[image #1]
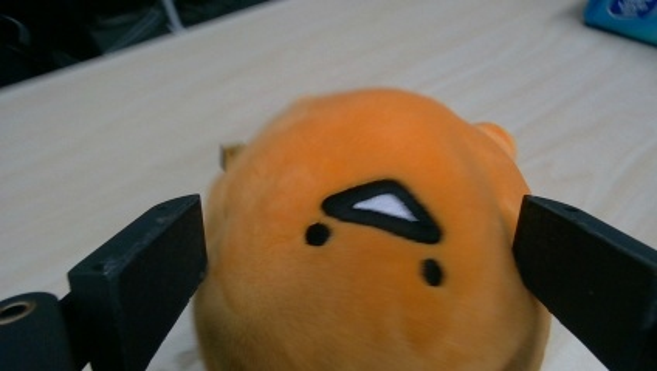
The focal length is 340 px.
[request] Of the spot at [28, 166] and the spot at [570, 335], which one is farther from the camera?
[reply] It's the spot at [28, 166].
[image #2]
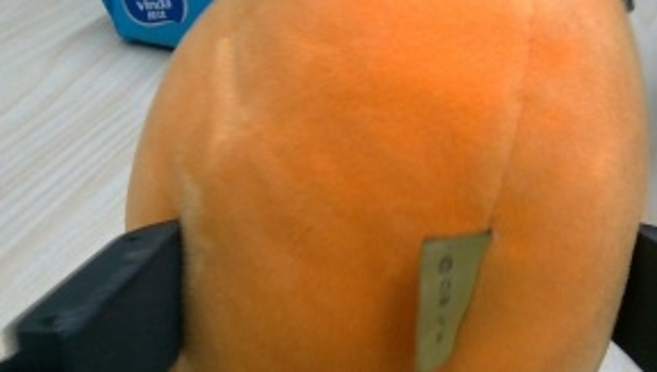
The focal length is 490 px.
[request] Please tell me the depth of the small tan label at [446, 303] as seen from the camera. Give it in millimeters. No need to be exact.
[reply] 63 millimeters, roughly.
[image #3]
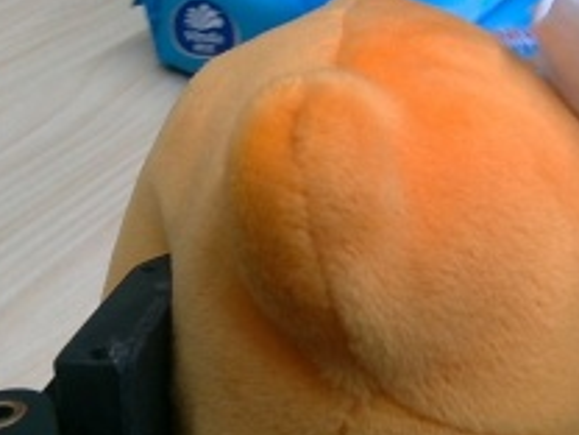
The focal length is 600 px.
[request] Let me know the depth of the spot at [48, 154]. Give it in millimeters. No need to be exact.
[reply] Its depth is about 260 millimeters.
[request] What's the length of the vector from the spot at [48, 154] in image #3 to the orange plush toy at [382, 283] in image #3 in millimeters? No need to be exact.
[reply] Roughly 230 millimeters in a straight line.
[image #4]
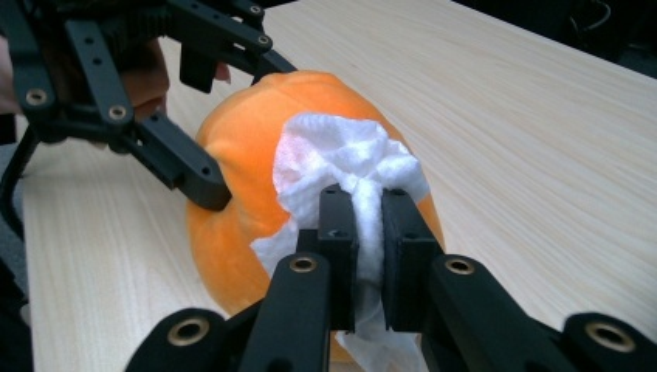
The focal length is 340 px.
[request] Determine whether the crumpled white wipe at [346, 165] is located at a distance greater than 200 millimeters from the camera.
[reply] no
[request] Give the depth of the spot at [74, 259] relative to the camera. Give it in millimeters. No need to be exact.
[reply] It's 232 millimeters away.
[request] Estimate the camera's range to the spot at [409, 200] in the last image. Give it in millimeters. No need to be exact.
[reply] Estimated at 92 millimeters.
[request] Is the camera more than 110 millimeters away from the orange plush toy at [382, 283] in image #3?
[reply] no
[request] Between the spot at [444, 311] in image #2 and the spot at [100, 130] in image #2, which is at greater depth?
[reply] It would be the spot at [100, 130] in image #2.
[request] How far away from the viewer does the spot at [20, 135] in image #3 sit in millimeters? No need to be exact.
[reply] 268 millimeters or so.
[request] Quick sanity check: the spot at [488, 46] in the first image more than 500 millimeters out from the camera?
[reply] no
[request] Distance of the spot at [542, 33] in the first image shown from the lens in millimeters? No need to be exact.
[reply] About 330 millimeters.
